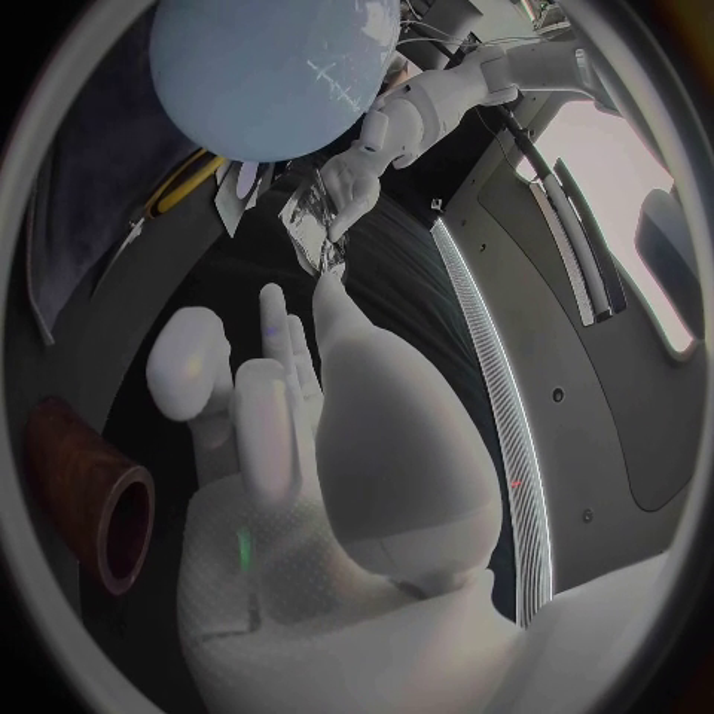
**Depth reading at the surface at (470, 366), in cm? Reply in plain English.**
Roughly 135 cm.

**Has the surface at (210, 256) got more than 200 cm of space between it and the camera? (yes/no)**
No.

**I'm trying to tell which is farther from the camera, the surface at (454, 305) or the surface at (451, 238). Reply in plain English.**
It would be the surface at (451, 238).

